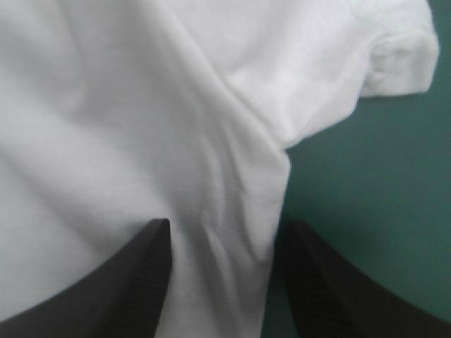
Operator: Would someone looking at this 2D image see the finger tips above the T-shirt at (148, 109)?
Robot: No.
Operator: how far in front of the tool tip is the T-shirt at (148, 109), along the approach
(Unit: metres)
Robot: 0.015 metres.
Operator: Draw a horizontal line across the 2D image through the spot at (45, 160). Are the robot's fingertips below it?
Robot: Yes.
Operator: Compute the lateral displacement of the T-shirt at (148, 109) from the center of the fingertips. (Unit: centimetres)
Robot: Left by 2.8 centimetres.
